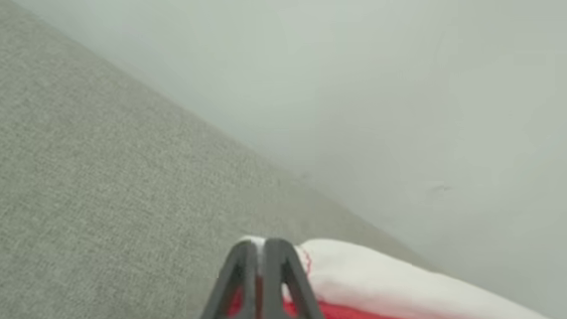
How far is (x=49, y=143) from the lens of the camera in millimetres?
208

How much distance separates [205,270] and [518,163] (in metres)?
0.39

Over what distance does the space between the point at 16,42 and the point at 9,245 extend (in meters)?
0.14

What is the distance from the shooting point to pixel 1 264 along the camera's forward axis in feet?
0.49

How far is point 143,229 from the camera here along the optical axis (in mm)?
201

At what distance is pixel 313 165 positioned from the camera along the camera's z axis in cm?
49.6

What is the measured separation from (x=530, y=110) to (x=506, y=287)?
0.21 meters

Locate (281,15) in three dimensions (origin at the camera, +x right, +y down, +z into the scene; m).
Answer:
(-0.003, -0.119, 0.434)

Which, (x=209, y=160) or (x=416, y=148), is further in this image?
(x=416, y=148)

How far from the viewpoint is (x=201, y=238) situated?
22.0 cm

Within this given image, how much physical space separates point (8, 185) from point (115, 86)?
124 mm

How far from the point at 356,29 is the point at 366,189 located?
15.6 cm

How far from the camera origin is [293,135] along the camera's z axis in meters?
0.48

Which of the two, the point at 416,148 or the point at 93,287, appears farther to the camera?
the point at 416,148

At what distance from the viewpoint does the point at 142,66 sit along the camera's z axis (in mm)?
454

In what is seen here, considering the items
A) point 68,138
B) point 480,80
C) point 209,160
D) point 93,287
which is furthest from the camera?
point 480,80

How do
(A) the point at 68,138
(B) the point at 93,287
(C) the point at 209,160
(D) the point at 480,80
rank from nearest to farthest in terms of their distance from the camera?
(B) the point at 93,287 < (A) the point at 68,138 < (C) the point at 209,160 < (D) the point at 480,80

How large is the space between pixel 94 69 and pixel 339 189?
28.7 cm

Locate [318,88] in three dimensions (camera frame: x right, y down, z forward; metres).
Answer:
(0.031, -0.063, 0.461)

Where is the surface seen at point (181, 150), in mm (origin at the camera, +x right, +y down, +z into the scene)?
(-57, -5, 273)

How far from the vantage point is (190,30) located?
440 millimetres

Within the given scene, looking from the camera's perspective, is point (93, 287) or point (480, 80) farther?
point (480, 80)

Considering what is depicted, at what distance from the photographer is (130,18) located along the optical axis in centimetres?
43.6
